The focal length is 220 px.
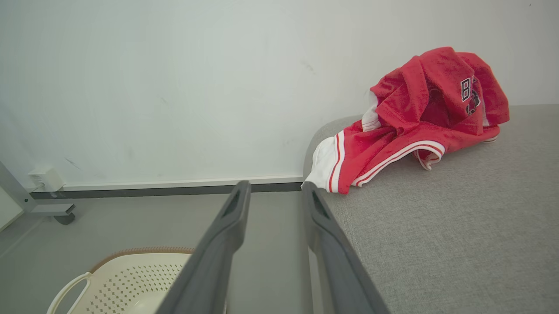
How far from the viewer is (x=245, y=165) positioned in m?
0.758

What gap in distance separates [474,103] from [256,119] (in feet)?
1.697

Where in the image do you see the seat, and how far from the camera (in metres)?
(459, 226), 0.205 metres

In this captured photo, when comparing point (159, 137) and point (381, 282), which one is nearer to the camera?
point (381, 282)

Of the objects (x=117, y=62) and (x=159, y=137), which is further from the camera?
(x=159, y=137)

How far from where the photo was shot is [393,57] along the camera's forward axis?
1.757 feet

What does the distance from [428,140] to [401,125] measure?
0.048 meters

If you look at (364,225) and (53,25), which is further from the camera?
(53,25)

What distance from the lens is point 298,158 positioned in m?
0.730

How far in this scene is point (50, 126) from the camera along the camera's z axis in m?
0.704

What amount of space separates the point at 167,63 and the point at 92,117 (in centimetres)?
34.3

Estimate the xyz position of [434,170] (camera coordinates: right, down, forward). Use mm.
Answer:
(205, -5, 270)

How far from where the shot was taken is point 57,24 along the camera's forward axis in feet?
1.720

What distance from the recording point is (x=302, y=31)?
516 millimetres

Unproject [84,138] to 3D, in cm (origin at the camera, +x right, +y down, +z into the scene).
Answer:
(-67.9, -12.8, 72.6)

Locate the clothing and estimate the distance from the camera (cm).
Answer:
(415, 117), 26.9 cm

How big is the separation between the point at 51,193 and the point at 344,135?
117.6 cm

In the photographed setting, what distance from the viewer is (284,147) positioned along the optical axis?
709mm

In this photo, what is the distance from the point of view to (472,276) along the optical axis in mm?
170
